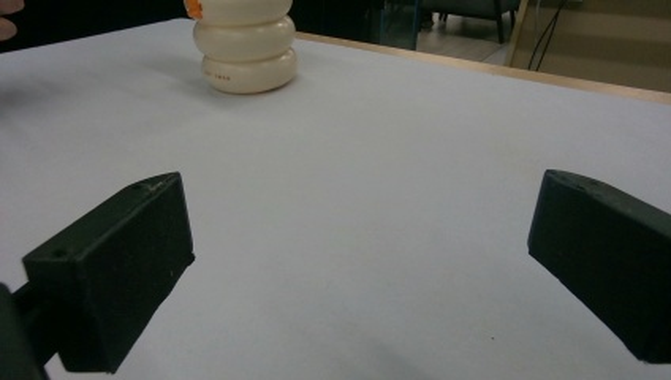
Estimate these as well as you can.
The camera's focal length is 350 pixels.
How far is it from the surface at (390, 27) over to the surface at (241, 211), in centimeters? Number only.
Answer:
180.3
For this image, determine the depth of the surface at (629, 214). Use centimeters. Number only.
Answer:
6.7
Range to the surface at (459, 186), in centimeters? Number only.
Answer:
22.4
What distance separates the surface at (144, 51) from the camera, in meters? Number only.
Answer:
0.495
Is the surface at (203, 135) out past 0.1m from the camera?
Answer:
yes
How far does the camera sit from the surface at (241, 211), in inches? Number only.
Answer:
8.3
